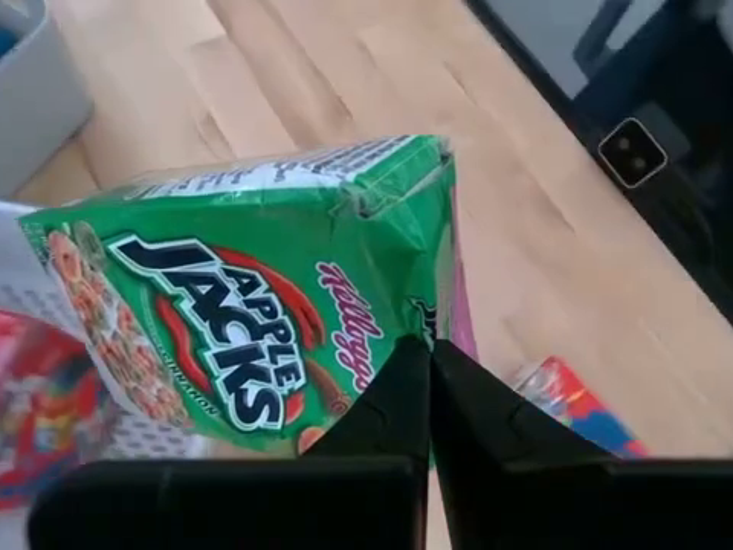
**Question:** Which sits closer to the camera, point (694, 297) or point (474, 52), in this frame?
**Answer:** point (694, 297)

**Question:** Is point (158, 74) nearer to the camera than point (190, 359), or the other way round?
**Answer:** point (190, 359)

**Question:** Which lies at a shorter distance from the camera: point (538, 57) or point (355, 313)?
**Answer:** point (355, 313)

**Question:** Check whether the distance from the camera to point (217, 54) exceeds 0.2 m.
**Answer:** Yes.

